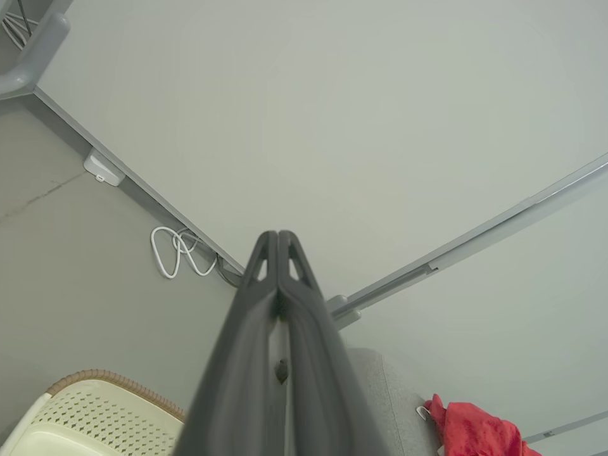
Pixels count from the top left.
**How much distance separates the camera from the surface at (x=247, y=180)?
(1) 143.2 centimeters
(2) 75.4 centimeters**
(2)

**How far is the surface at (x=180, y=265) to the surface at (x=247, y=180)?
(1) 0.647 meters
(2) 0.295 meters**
(2)

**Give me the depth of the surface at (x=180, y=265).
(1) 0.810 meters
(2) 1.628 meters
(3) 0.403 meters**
(1)

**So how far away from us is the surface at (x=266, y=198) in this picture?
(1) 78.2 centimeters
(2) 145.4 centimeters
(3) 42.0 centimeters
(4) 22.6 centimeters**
(1)

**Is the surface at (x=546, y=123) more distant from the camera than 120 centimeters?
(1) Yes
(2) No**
(2)

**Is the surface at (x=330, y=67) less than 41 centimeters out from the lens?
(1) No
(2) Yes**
(1)

